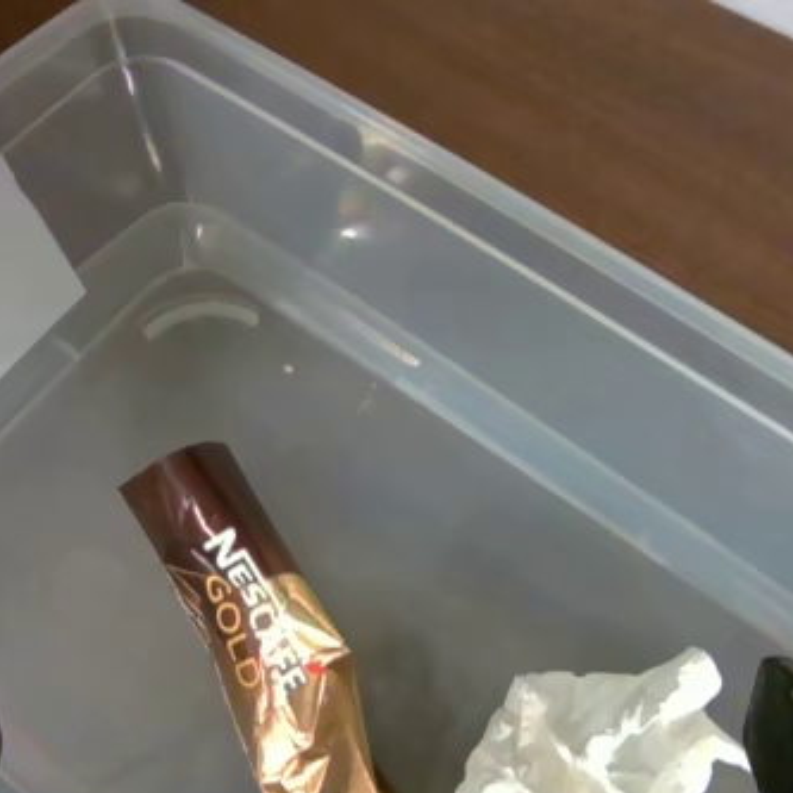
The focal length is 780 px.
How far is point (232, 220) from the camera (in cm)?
27.5
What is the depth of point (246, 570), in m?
0.212
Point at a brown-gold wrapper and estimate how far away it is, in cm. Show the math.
Position in the image: (270, 644)
Edge pixels: (223, 687), (338, 634)
Size in pixels = sqrt((338 - 223)^2 + (687 - 634)^2) = 127 px
True size: about 3.4 cm
Depth = focal length * true size / size in pixels = 780 * 3.4 / 127 = 20.9 cm
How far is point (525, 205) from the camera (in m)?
0.182
